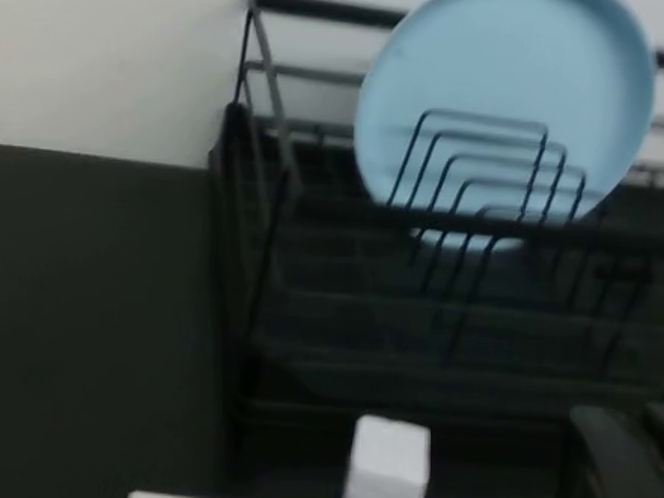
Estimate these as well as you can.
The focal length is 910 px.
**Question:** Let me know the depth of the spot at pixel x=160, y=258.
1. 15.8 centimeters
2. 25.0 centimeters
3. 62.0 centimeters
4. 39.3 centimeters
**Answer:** 3

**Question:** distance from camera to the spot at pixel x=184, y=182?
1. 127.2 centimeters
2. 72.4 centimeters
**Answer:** 2

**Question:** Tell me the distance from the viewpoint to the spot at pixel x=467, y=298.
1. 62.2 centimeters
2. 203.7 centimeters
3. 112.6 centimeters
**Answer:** 1

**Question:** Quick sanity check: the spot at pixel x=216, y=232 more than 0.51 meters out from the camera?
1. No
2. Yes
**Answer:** 2

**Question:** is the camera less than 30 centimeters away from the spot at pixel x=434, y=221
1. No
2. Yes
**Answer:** 1

